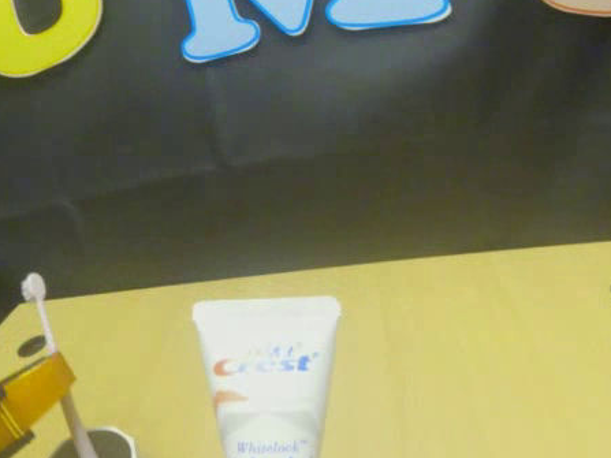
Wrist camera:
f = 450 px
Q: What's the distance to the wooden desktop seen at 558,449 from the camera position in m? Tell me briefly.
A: Roughly 0.273 m from the viewpoint.
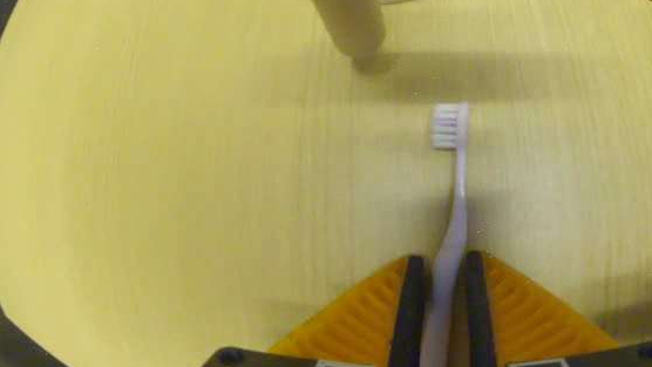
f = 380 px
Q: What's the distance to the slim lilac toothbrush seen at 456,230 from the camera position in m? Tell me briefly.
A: Roughly 0.143 m from the viewpoint.
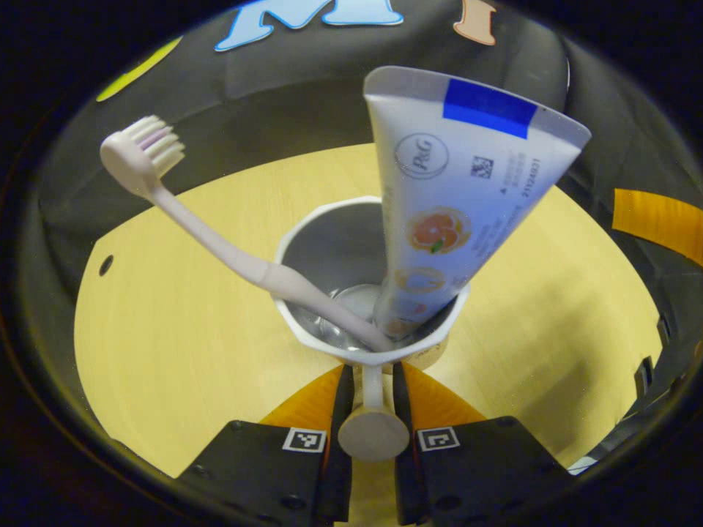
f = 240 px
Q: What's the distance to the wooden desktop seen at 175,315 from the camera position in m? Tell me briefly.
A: Roughly 0.218 m from the viewpoint.
